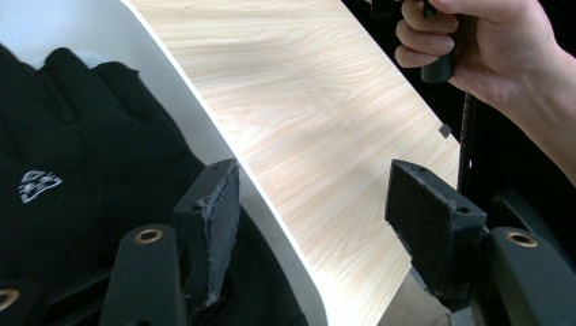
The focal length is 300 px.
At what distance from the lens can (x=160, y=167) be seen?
148 mm

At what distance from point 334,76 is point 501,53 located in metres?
0.272

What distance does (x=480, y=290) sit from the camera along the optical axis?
0.067 metres

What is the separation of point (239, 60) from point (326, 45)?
20.0 centimetres

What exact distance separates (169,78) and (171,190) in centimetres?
8.8

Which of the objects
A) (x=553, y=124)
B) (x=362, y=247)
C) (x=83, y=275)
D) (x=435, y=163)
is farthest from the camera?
(x=435, y=163)

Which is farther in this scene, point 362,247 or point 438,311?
point 438,311

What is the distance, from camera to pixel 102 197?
131 millimetres

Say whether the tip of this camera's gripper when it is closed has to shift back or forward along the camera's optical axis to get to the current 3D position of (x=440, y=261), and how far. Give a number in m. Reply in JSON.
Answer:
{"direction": "back", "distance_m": 0.041}

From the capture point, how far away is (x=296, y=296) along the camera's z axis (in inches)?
6.65

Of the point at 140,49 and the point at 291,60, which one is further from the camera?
the point at 291,60

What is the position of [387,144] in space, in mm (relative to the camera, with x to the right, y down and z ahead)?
(153, -28, 453)

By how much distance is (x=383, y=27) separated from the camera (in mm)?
634

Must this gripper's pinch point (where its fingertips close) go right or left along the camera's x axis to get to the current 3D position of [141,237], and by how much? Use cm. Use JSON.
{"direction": "left", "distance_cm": 4.2}

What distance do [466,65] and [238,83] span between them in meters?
0.234

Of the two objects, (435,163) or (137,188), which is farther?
(435,163)

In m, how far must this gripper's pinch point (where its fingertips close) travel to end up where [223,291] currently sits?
0.066

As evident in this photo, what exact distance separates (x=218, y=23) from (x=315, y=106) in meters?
0.169

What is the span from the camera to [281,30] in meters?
0.456

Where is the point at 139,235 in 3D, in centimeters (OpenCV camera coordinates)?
(-3.3, 1.6, 6.5)

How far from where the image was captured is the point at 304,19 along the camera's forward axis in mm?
512

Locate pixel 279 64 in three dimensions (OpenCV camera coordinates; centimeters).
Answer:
(-1.3, -13.7, 41.1)

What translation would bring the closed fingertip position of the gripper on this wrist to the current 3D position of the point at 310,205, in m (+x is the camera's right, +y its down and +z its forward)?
(0.014, 0.038, 0.204)

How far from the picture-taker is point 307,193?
12.74 inches

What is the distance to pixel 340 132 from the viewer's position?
0.407m

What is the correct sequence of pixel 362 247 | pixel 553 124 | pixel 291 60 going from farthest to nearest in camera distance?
pixel 291 60 > pixel 362 247 > pixel 553 124

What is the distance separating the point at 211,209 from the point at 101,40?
208mm
